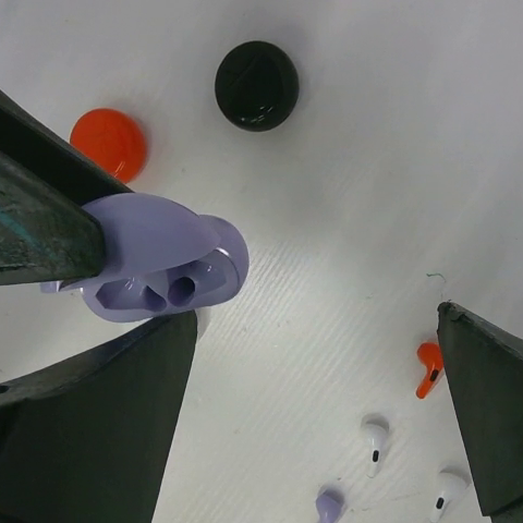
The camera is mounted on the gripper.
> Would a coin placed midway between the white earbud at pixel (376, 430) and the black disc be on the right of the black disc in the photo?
Yes.
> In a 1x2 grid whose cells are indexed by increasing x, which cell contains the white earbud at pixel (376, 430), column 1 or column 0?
Column 1.
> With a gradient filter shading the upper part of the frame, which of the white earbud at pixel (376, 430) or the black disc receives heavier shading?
The black disc.
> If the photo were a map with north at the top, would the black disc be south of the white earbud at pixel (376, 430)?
No.
